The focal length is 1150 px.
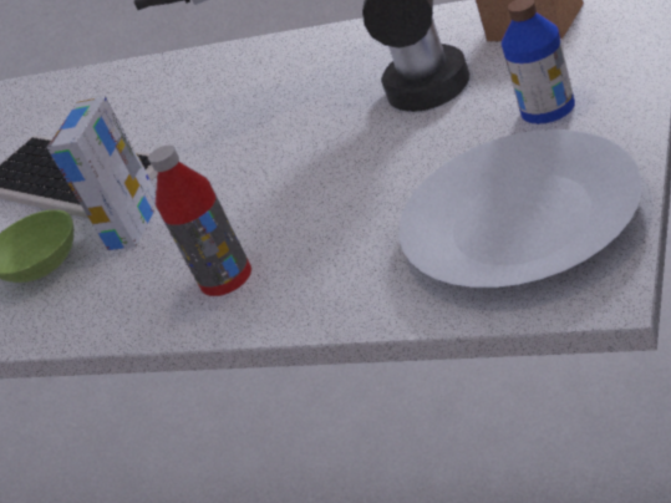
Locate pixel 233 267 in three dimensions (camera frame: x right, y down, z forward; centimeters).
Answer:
(-11.4, 1.7, 128.1)

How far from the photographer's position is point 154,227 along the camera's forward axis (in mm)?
1455

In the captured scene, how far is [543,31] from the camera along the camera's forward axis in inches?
50.63

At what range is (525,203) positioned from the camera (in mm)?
1233

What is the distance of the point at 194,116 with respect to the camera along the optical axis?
1651mm

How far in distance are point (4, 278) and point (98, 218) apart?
138 mm

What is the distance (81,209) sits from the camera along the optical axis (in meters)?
1.523

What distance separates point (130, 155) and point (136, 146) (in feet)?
0.653

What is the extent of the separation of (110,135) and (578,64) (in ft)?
1.915

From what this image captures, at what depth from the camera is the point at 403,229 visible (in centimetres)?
123.6

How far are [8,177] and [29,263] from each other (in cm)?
22.9

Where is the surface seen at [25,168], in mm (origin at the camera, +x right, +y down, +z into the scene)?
(-447, -119, 1663)

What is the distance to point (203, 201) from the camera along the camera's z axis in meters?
1.230

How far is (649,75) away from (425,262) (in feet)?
1.278

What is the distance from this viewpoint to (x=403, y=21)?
1.385m

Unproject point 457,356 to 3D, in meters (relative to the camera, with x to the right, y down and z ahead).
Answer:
(0.121, 0.104, 1.128)

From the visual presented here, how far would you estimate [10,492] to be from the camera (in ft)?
7.073
